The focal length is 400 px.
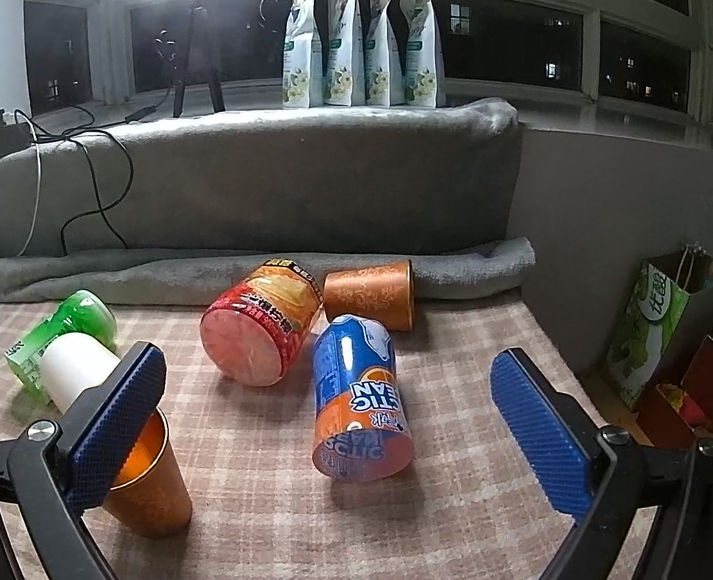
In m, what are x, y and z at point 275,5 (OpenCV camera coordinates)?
(-0.226, -0.824, 0.920)

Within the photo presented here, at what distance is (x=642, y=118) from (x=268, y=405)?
5.387 feet

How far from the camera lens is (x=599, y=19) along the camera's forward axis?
3.093 ft

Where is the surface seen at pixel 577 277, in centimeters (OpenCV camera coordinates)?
(33.5, -0.9, 53.4)

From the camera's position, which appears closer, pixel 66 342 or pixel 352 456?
pixel 352 456

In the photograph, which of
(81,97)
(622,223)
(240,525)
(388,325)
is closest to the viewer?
(240,525)

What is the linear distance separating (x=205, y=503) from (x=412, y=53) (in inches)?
24.01

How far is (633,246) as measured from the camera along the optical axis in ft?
1.696

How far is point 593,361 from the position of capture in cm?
64.8

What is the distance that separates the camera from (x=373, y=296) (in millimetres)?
371

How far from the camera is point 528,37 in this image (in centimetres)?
102.1

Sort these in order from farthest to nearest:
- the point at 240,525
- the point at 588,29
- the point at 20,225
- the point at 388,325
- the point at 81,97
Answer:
1. the point at 588,29
2. the point at 81,97
3. the point at 20,225
4. the point at 388,325
5. the point at 240,525

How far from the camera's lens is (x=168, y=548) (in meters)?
0.197

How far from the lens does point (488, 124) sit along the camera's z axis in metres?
0.407

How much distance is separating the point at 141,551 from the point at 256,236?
356mm

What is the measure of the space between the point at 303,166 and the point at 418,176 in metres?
0.130

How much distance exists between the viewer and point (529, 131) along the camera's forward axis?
41.3 cm

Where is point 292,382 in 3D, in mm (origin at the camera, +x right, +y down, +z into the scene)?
(-56, 84, 345)

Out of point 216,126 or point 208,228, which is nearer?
point 216,126

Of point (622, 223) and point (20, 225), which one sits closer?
point (20, 225)

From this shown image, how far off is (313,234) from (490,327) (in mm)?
226

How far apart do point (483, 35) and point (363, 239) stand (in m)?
0.997

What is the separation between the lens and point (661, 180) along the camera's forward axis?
46.0 cm
